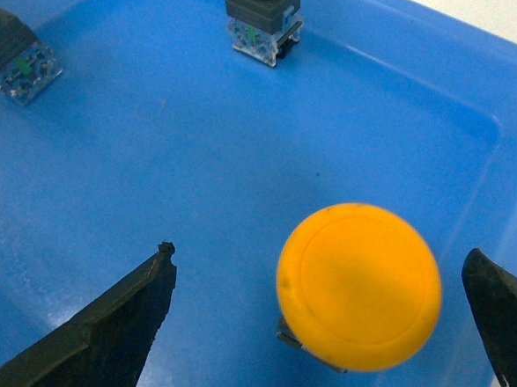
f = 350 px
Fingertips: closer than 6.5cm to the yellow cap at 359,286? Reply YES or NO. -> YES
